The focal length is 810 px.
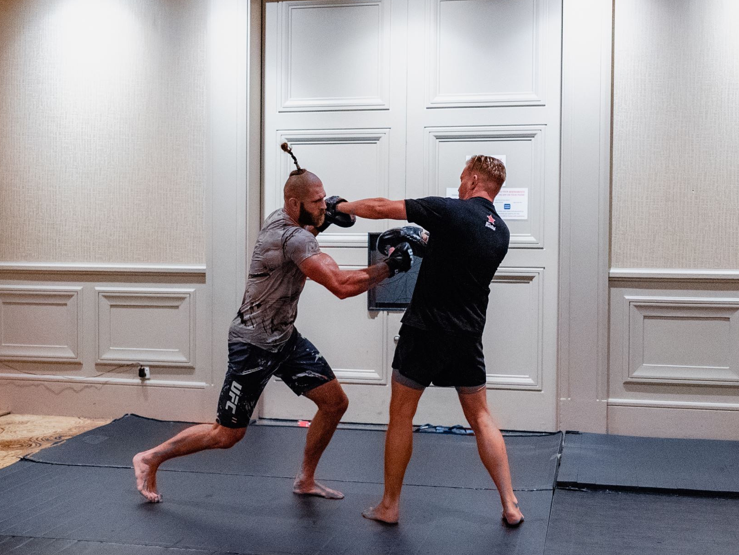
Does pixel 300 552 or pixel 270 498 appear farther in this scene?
pixel 270 498

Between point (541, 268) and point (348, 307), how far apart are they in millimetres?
1327

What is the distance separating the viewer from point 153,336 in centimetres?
566

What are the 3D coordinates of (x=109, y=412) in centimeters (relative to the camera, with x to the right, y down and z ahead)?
(-184, 96, 570)

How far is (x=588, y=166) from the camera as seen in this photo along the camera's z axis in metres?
5.18

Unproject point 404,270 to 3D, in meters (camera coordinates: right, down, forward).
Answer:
(0.15, -0.03, 3.43)

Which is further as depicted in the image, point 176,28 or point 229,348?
point 176,28

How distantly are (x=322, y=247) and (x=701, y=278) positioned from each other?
8.04ft

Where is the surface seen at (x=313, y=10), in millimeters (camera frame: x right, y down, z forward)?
(-390, -1849, 5584)

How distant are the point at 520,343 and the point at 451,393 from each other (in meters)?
0.57

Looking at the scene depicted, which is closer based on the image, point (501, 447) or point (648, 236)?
point (501, 447)

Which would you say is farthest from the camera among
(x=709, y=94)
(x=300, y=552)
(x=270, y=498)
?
(x=709, y=94)

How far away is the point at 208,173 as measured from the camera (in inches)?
218

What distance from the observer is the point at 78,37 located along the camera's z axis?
5.71 m

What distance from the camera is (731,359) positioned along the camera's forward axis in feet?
16.8

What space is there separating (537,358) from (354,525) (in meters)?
2.33

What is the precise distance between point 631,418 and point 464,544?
7.81ft

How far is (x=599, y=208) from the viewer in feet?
17.0

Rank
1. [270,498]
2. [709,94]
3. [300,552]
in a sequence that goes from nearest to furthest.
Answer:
[300,552], [270,498], [709,94]

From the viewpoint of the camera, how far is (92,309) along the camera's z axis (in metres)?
5.72

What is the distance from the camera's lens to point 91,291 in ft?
18.7

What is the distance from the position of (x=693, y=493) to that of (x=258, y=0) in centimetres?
414

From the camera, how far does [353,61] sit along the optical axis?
554 centimetres
